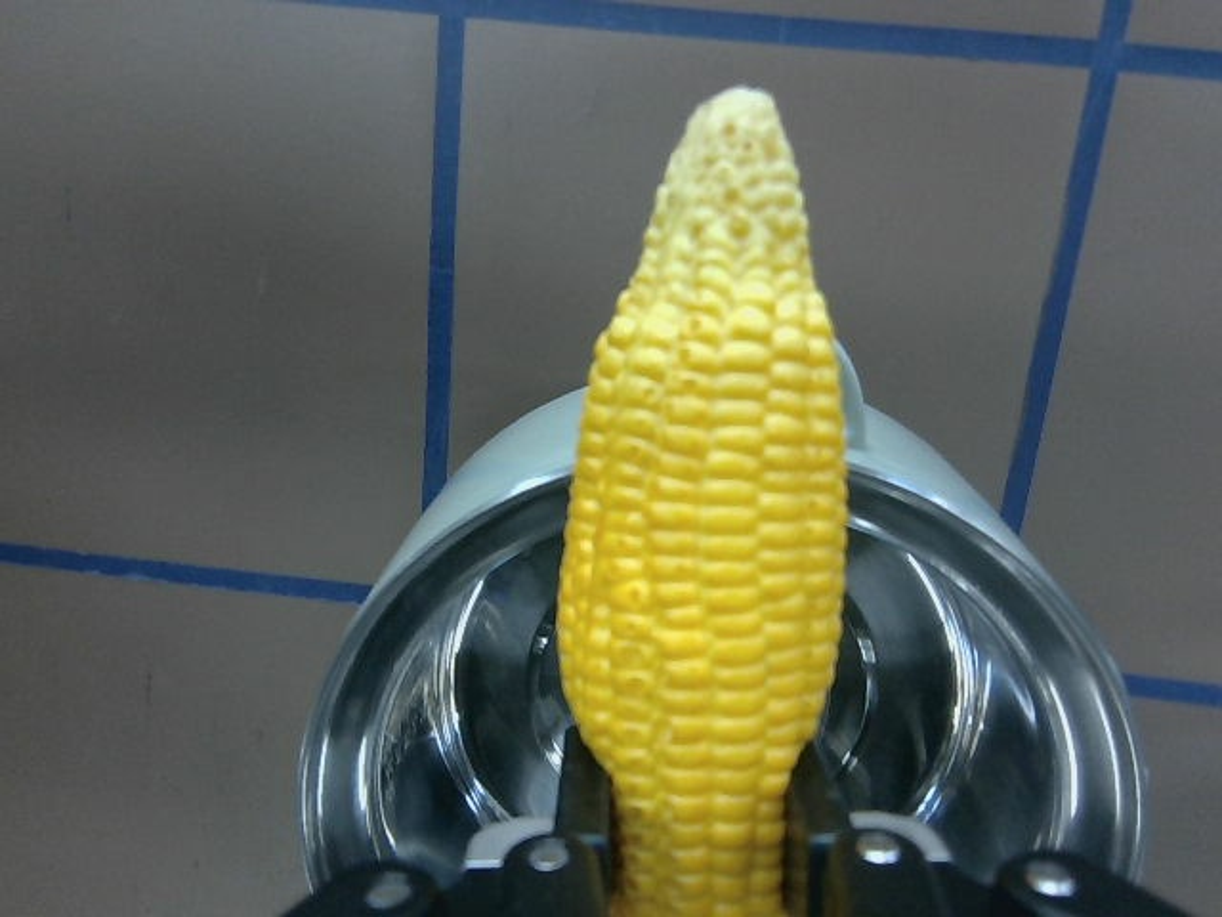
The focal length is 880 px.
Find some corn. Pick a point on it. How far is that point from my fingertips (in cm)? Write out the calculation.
Where the fingertips would meet: pixel (684, 779), depth ≈ 16.0 cm
Corn: pixel (701, 568), depth ≈ 13.5 cm
Forward = object depth − fingertip depth = 13.5 − 16.0 = -2.5 cm
Right of the fingertips ≈ 0.1 cm
Down from the fingertips ≈ -4.1 cm
Total distance = √(forward² + right² + down²) = √((-2.5)² + 0.1² + (-4.1)²) = 4.8 cm
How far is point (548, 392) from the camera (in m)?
0.358
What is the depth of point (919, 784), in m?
0.322
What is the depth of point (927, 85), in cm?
32.3
